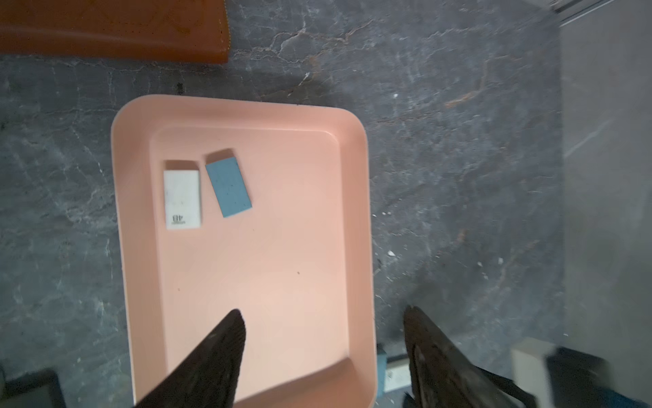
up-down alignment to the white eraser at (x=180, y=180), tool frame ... Up 1.7 cm
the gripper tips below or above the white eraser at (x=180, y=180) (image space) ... Below
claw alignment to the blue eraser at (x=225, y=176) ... Left 8.3 cm / up 1.5 cm
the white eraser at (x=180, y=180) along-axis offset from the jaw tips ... 10.3 cm
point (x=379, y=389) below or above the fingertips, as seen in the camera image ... Below
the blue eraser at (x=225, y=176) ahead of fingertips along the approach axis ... 11.4 cm
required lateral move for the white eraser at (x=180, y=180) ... Left
